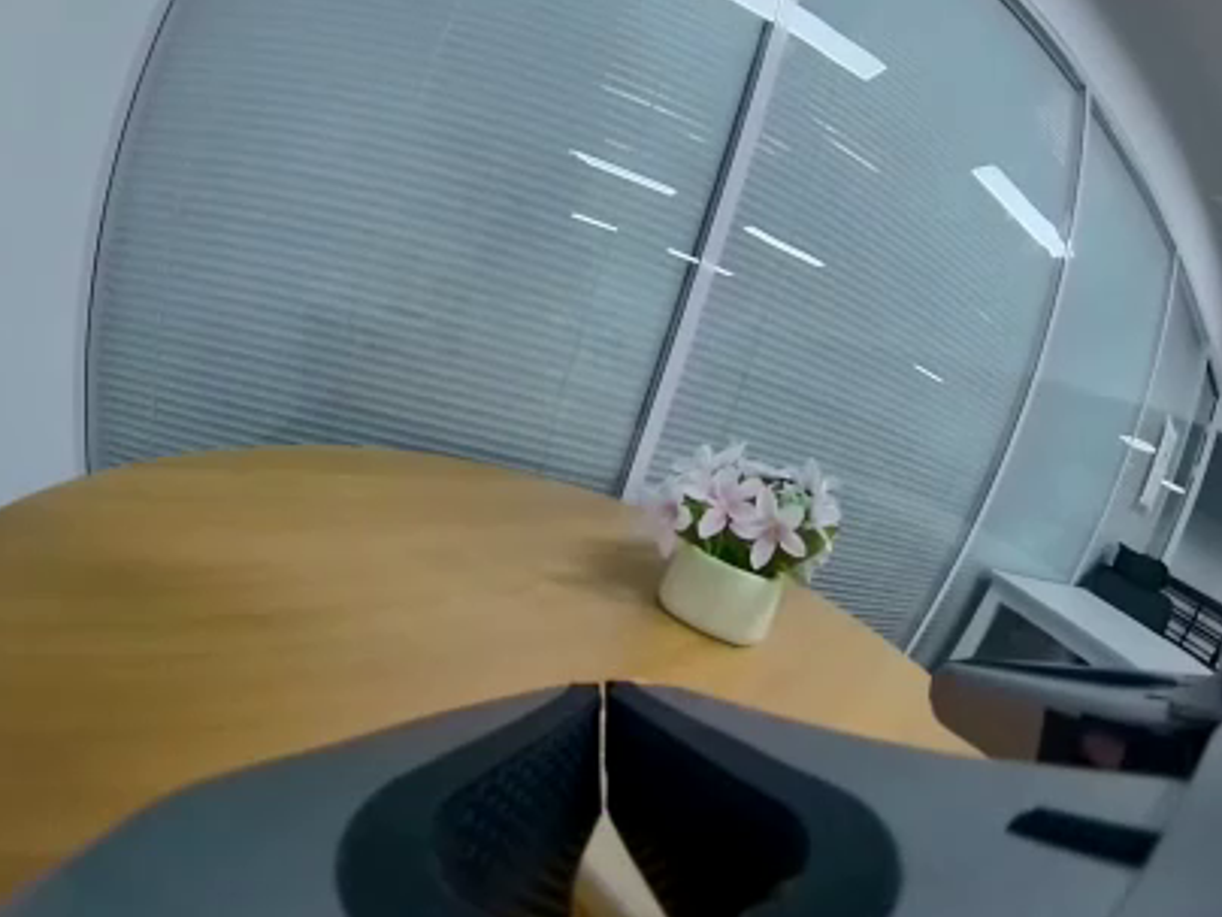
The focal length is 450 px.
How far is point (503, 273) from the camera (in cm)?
67.4
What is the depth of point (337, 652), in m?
0.264
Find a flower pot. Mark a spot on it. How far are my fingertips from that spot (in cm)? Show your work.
Where the fingertips would meet: at (627, 680), depth ~ 11.0 cm
Flower pot: at (724, 600), depth ~ 42.4 cm
Ahead = object depth - fingertip depth = 42.4 - 11.0 = 31.4 cm
Right of the fingertips ~ 11.6 cm
Down from the fingertips ~ 7.3 cm
Distance = sqrt(ahead**2 + right**2 + down**2) = sqrt(31.4**2 + 11.6**2 + 7.3**2) = 34.3 cm
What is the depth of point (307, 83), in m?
0.500
